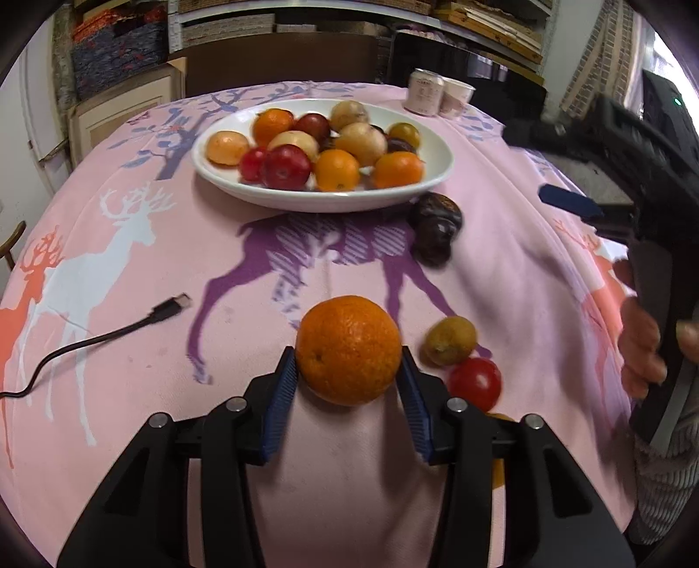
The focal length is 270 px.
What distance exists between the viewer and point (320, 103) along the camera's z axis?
30.2cm

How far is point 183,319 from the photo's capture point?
5.38 inches

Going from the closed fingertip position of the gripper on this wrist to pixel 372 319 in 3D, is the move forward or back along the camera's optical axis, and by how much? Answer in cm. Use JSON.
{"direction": "back", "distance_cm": 2.9}

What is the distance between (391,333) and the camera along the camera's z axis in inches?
4.12

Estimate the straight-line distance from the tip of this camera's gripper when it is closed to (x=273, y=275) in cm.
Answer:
7.0

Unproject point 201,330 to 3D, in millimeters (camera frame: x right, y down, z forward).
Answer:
(-81, 24, 134)

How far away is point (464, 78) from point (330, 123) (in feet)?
8.691

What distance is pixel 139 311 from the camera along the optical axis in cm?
13.3

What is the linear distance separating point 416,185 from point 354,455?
166mm

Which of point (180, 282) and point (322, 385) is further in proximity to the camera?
point (180, 282)

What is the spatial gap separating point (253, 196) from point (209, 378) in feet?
0.367

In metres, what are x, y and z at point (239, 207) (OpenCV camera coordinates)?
(-0.086, -0.065, 0.199)

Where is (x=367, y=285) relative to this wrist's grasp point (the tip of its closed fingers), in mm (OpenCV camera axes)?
(14, -36, 36)

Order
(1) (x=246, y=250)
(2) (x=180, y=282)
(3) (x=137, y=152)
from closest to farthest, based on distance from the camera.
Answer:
1. (2) (x=180, y=282)
2. (1) (x=246, y=250)
3. (3) (x=137, y=152)

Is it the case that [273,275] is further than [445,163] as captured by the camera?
No

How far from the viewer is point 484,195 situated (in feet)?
0.839

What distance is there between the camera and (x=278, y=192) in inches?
6.02

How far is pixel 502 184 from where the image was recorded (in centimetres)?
27.8

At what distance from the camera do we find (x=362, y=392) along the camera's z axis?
0.309 feet

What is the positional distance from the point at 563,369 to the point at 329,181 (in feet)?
0.714

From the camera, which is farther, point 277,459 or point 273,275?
point 273,275

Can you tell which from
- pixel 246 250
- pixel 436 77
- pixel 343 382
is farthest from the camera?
pixel 436 77

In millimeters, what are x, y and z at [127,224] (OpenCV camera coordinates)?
(-191, -55, 173)

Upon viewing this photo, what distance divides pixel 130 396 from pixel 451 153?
1.033 ft

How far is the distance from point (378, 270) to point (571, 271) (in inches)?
7.78

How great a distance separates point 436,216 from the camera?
186 mm

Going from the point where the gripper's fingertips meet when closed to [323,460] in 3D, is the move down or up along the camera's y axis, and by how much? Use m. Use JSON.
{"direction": "down", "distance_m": 0.044}
